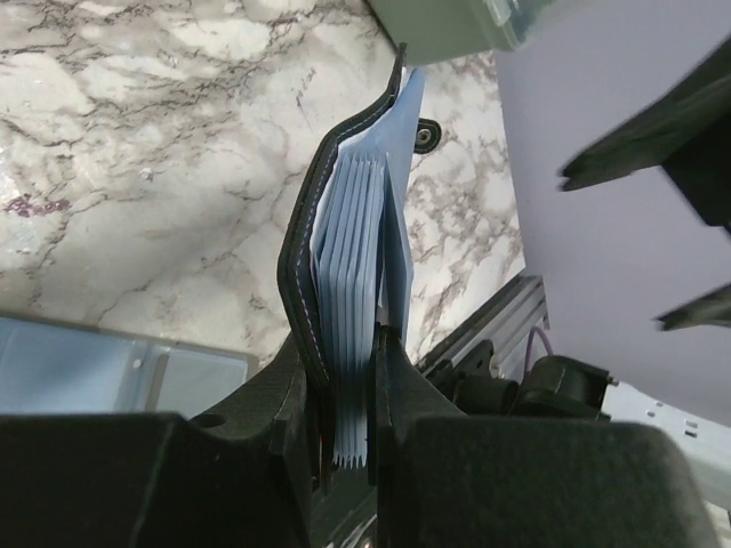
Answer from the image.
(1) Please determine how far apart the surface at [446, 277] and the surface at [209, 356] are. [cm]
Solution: Around 29.9 cm.
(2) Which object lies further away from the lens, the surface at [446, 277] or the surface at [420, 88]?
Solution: The surface at [446, 277] is deeper.
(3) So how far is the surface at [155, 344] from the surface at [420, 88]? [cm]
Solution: That's roughly 18.3 cm.
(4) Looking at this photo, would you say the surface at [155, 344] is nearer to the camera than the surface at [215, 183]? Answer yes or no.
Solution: yes
